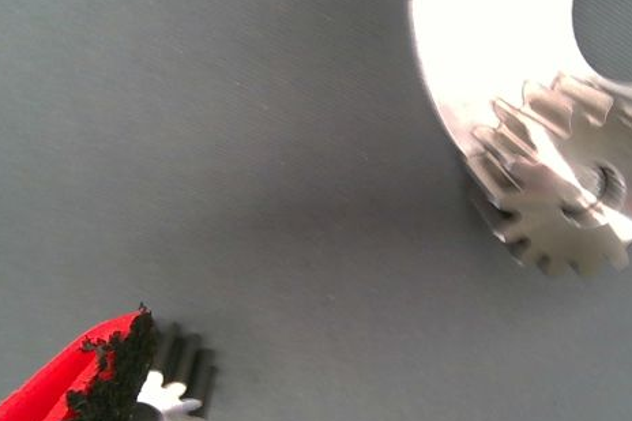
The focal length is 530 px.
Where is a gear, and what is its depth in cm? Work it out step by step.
Location: (572, 169)
Edges: (539, 265), (604, 92)
Size in pixels = sqrt((604 - 539)^2 + (265 - 92)^2) = 185 px
Actual size ≈ 4.9 cm
Depth = focal length * actual size / size in pixels = 530 * 4.9 / 185 = 14.0 cm
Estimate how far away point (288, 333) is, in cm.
19.6
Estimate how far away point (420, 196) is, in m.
0.18
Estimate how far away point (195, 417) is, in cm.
17.9
